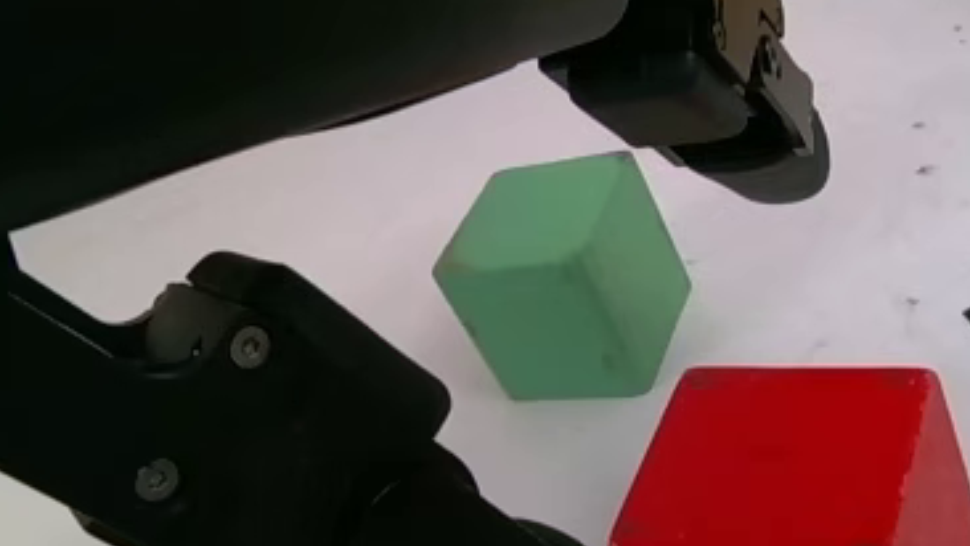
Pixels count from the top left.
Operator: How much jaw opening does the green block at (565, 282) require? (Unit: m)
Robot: I'd put it at 0.059 m.
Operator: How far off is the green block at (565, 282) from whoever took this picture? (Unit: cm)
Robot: Maybe 25.5 cm.
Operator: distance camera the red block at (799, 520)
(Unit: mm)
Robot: I'd estimate 160 mm.
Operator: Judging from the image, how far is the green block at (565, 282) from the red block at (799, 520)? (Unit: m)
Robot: About 0.107 m, straight-line.
